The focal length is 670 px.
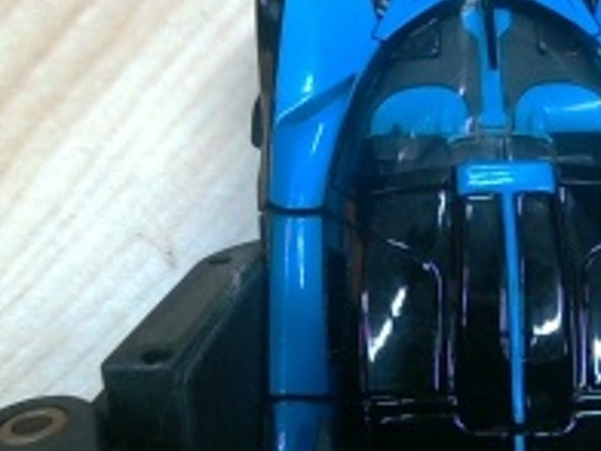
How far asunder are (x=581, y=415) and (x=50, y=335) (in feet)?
0.35

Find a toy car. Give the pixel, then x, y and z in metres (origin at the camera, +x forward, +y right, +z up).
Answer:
[495, 265], at (0.078, 0.024, -0.005)

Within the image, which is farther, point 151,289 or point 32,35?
point 32,35

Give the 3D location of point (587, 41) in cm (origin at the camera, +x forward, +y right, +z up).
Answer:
(8.4, 3.8, 2.5)

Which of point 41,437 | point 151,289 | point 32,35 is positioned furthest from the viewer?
point 32,35

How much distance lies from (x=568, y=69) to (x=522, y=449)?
0.05 meters

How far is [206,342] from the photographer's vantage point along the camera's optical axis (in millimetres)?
73

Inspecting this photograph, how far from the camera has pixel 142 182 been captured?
0.14m

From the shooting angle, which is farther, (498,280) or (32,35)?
(32,35)

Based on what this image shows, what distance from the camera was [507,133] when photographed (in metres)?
0.08

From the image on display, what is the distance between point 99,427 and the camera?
0.225 ft

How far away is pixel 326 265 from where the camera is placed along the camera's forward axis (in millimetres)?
87

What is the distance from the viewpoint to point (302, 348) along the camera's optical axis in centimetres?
8.6

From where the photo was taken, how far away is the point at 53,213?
14.9cm

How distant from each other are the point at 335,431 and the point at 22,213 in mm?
96

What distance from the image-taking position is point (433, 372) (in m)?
0.08

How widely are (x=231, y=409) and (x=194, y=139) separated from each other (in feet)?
0.26

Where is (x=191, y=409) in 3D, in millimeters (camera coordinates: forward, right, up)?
(69, -11, -19)
